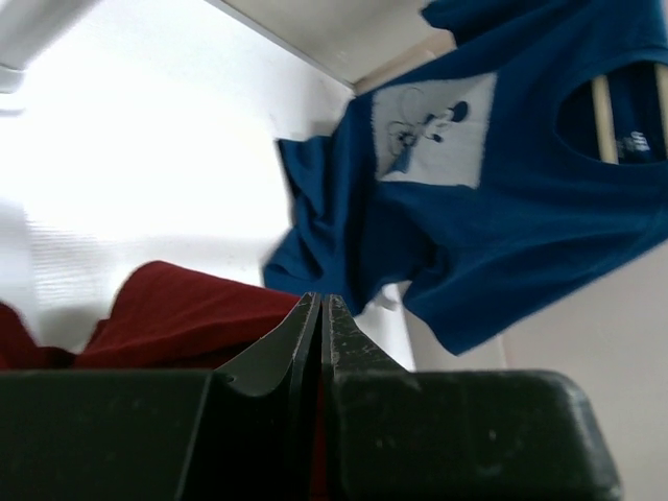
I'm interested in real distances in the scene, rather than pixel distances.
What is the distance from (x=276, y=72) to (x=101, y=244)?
352mm

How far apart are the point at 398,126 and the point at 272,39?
0.211 m

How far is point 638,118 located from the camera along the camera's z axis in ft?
1.470

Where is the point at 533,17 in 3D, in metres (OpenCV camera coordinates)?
(0.239, -0.291, 0.491)

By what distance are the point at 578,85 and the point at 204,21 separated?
1.390ft

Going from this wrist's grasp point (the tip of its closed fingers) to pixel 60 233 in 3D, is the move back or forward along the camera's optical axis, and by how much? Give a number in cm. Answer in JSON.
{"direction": "forward", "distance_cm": 12.1}

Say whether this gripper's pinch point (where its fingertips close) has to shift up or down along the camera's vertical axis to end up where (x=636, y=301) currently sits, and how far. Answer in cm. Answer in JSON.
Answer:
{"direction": "down", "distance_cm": 5.0}

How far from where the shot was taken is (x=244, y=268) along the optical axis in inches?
16.29

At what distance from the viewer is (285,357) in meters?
0.086

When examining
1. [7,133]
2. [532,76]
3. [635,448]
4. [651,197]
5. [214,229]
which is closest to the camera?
[7,133]

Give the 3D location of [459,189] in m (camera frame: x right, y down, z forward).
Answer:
(0.155, -0.085, 0.515)

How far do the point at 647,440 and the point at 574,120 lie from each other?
0.492 meters

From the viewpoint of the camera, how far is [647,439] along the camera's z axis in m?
0.606

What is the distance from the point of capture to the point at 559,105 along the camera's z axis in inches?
18.54

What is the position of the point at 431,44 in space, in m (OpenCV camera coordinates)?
(0.161, -0.360, 0.689)

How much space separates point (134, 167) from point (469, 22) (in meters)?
0.465

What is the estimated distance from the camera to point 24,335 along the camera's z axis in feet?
0.703

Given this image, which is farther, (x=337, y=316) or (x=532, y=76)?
(x=532, y=76)

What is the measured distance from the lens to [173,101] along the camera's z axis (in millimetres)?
379

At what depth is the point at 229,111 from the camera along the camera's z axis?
0.443 metres

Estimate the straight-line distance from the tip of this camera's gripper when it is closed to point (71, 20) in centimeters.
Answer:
18.9

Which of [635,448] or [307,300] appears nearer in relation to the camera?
[307,300]

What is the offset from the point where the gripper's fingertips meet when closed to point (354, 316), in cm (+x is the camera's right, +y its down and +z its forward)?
(3.0, 6.8, 42.0)

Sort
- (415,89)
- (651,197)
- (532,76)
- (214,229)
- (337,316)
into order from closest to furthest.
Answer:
(337,316) < (214,229) < (651,197) < (532,76) < (415,89)

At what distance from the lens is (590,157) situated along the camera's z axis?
46.6 cm

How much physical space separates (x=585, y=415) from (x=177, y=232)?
0.358 meters

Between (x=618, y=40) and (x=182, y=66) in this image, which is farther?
(x=618, y=40)
